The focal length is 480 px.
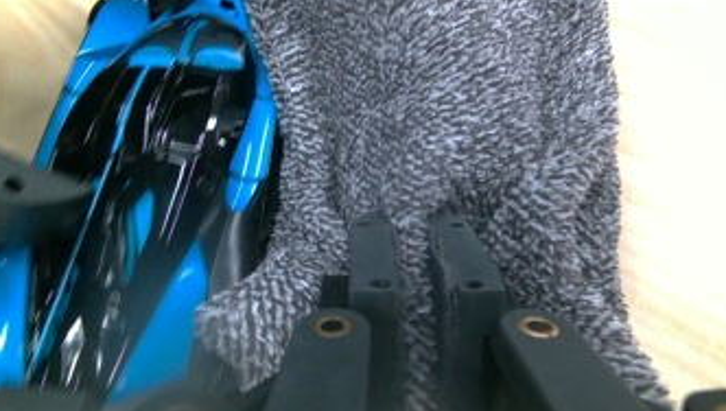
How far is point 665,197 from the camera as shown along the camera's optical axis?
13.3 centimetres

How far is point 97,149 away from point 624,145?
0.467 ft

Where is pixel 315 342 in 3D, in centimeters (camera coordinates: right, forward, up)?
(-0.6, 6.3, -1.8)

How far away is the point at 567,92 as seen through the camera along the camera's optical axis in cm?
9.8

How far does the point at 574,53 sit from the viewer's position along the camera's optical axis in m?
0.103

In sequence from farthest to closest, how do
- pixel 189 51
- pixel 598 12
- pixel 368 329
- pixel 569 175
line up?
pixel 189 51 > pixel 598 12 > pixel 569 175 > pixel 368 329

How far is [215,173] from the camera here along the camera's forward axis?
11.0 cm

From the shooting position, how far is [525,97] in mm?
95

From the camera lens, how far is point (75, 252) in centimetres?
9.8

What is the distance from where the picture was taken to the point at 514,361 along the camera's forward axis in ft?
0.204

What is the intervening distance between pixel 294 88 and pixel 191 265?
0.152 feet

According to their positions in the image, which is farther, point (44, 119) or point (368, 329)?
point (44, 119)

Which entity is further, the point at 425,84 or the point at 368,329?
the point at 425,84

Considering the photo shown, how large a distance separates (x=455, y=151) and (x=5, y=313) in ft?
0.316

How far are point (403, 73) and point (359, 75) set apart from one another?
1.1 cm

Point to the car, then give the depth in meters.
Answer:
(165,125), 0.111 meters

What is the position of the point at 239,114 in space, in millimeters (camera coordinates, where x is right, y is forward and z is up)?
(-31, 121, 23)

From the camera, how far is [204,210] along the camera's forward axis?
0.105 meters
